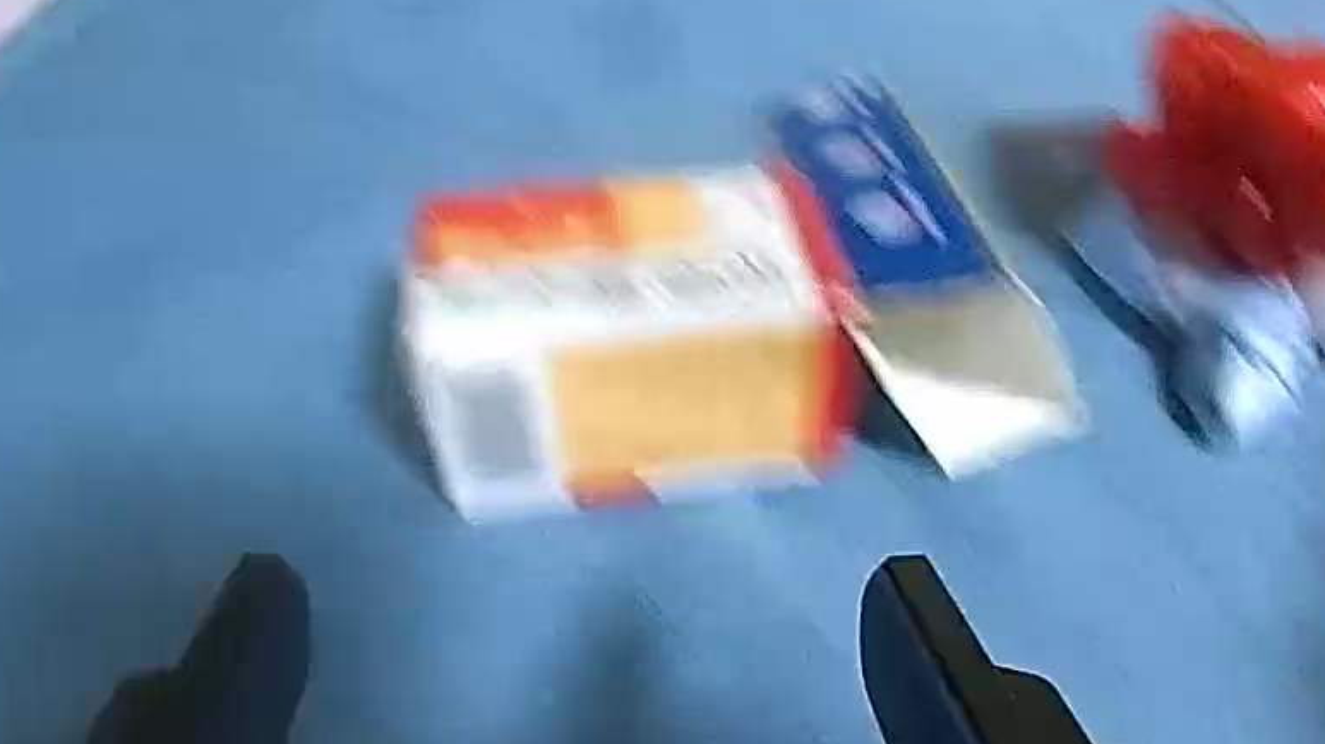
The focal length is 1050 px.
Looking at the orange-and-white box @ (602, 338), how wide is it? Answer in centimeters.
My estimate is 8.0 centimetres.
From where this photo was taken, how far away is the red plastic bag @ (1279, 153)? Answer in centimeters.
The depth is 19.8 centimetres.
